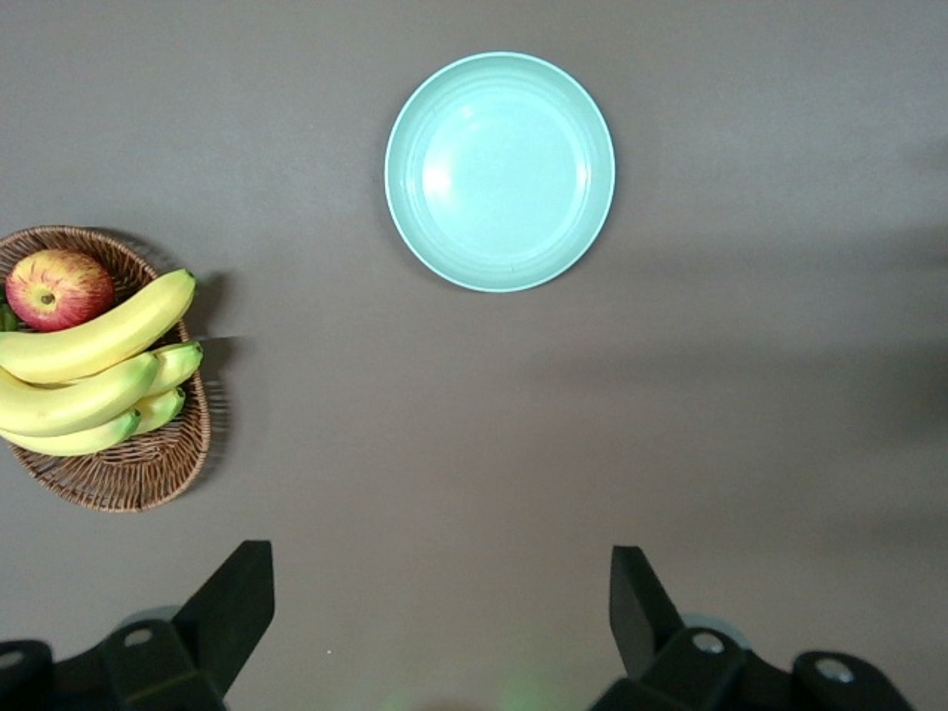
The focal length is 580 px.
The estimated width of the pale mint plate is 20.1cm.
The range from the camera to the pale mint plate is 51.1cm.
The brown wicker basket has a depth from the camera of 57.6cm.
